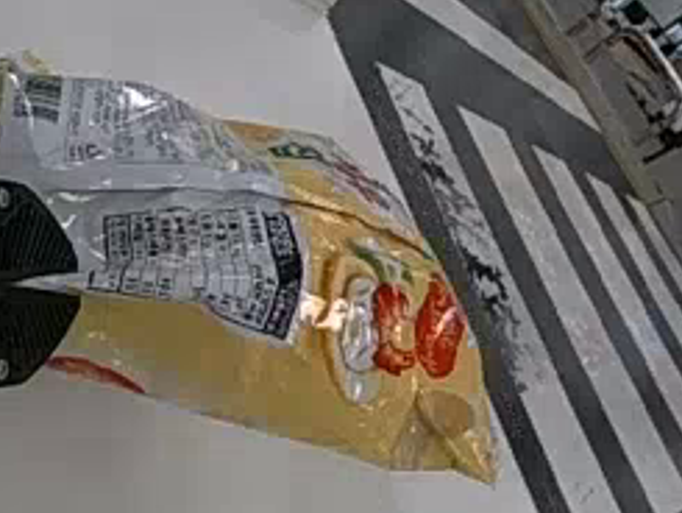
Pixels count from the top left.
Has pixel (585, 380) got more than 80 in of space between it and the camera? yes
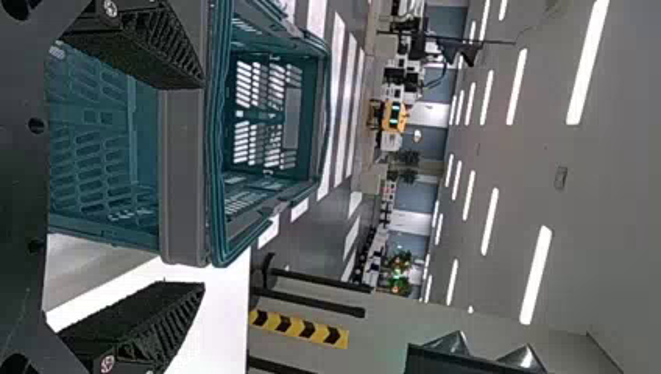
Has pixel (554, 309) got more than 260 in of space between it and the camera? no
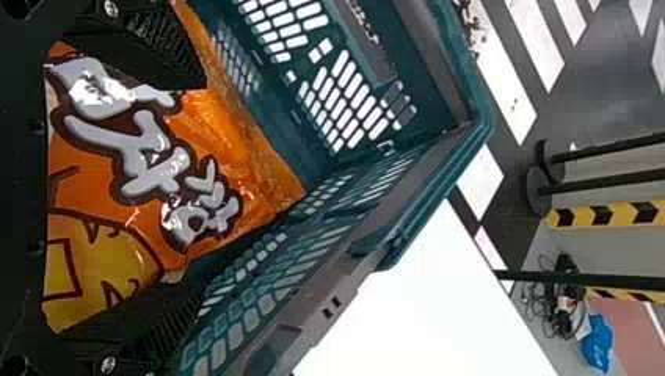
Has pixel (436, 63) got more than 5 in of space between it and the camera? yes
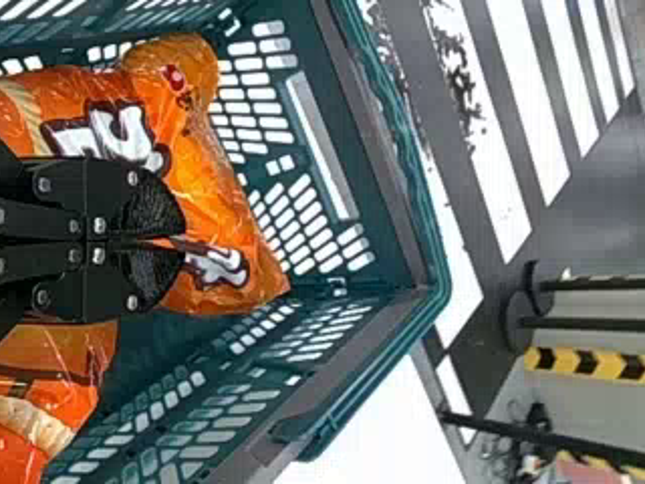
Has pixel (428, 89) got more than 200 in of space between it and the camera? no
